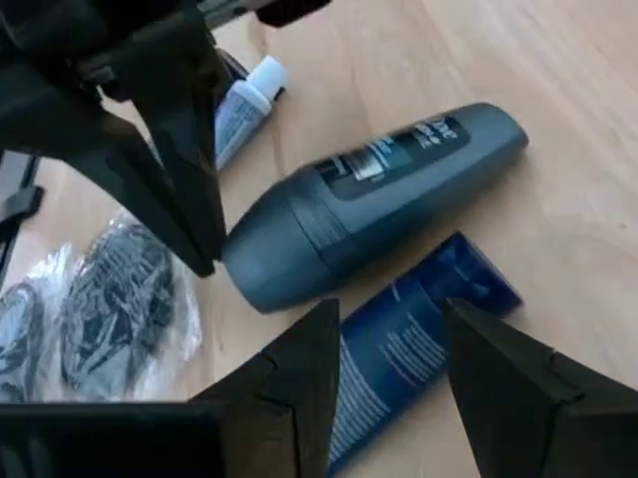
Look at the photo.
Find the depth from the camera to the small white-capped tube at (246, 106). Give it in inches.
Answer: 9.1 inches
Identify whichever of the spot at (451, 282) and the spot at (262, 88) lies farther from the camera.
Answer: The spot at (262, 88)
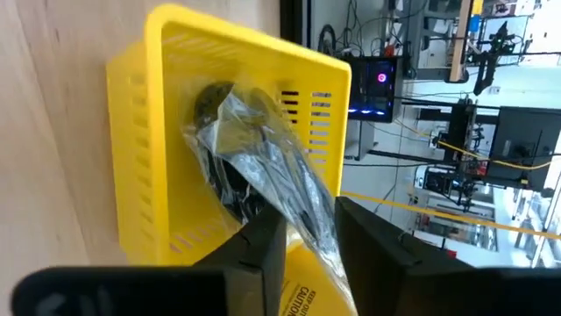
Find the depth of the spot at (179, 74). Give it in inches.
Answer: 5.8 inches
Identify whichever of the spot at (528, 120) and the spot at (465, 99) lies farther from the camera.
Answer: The spot at (465, 99)
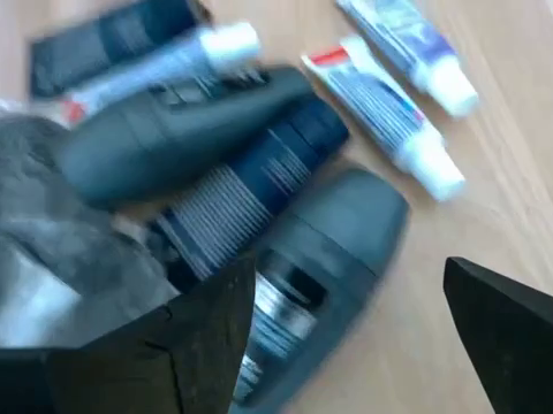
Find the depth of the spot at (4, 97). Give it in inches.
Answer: 8.4 inches
